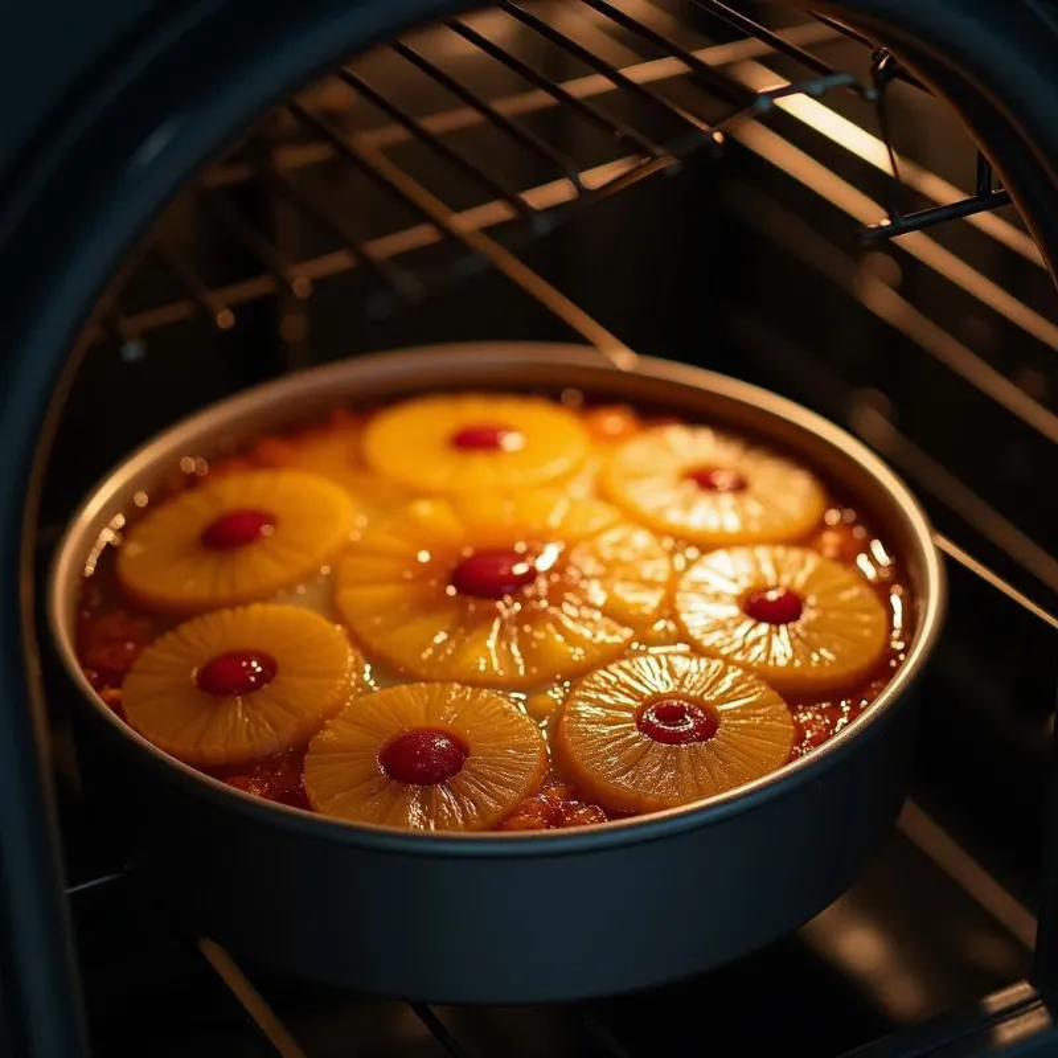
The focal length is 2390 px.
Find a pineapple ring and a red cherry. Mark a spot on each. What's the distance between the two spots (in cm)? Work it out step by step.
Pineapple ring: pixel (501, 589), depth ~ 65.6 cm
Red cherry: pixel (423, 757), depth ~ 58.7 cm
Offset in the image plane ~ 4.4 cm
Depth offset = 65.6 - 58.7 = 6.9 cm
Total distance = sqrt(offset in the image plane**2 + depth offset**2) = sqrt(4.4**2 + 6.9**2) = 8.2 cm
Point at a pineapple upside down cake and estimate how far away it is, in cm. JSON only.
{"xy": [495, 615], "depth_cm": 65.0}
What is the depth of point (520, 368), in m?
0.76
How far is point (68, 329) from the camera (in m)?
0.45
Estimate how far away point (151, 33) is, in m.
0.45
